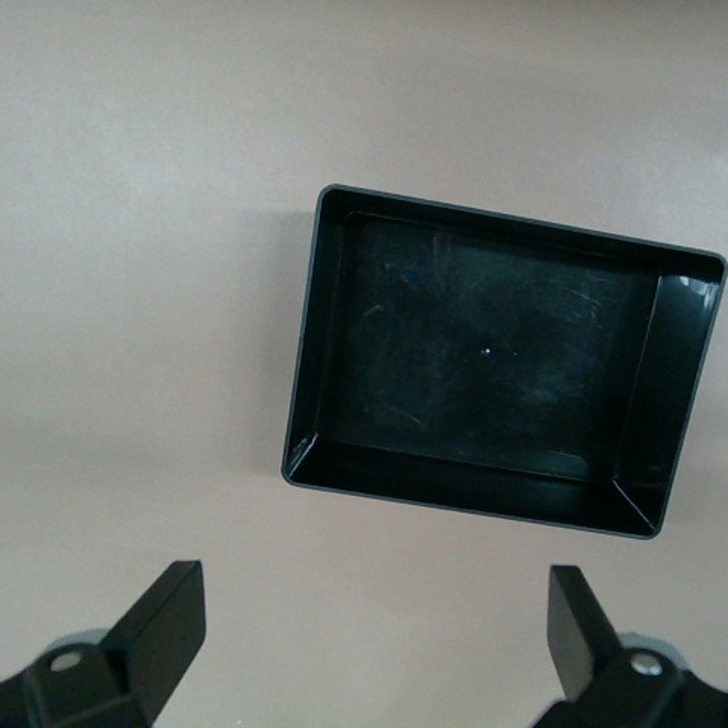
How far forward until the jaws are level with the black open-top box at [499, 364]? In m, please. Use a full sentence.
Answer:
Only counting the approach direction, the black open-top box at [499, 364] is forward of the fingertip plane by 0.406 meters.
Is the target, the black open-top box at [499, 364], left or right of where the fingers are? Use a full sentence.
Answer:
Relative to my fingers, the black open-top box at [499, 364] is on my right.
